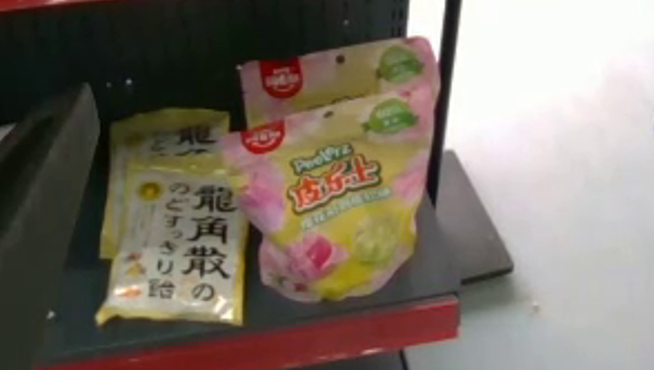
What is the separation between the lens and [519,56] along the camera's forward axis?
72.37 inches

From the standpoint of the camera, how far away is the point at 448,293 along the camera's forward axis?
72.5 cm

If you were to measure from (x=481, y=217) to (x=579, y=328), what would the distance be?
0.27 metres

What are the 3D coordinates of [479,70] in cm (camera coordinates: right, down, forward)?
(37.6, -28.5, 180.7)

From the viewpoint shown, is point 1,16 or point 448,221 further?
point 448,221

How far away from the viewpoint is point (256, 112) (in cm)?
62.9

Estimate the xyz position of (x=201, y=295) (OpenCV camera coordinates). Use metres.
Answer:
(-0.118, 0.102, 0.694)

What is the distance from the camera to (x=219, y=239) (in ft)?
2.41

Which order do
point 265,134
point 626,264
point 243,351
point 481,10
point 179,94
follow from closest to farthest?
point 265,134 < point 243,351 < point 179,94 < point 626,264 < point 481,10

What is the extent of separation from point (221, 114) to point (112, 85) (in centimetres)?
12.8

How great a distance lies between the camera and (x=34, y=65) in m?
0.80

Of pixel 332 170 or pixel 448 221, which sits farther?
pixel 448 221

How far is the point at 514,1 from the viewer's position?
6.521 feet

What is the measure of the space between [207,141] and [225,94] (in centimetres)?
7.9

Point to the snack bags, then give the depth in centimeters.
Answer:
[332, 181], 63.3 centimeters

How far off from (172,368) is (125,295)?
81 mm

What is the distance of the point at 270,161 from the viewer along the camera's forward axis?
0.60 meters

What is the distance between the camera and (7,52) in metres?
0.79
